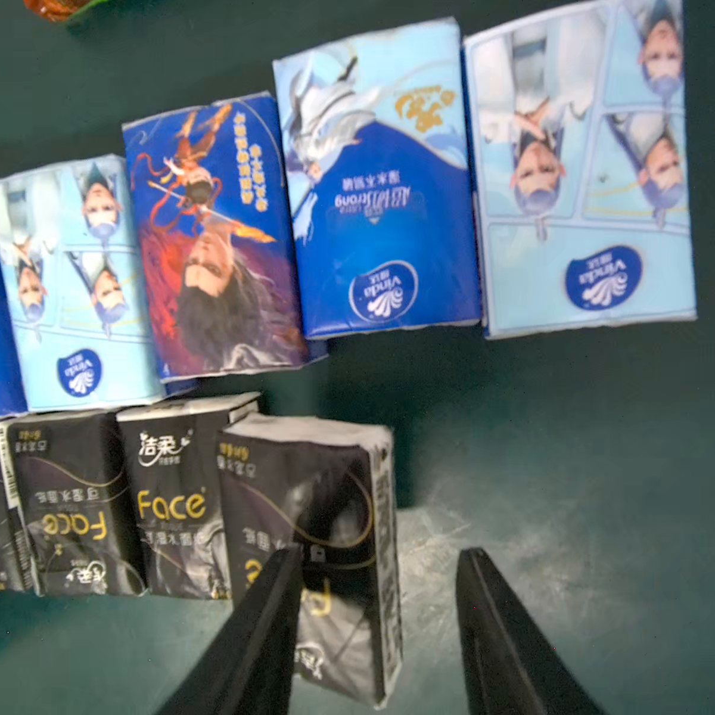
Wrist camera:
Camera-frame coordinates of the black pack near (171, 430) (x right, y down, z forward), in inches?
(-2.5, 1.0, 5.4)

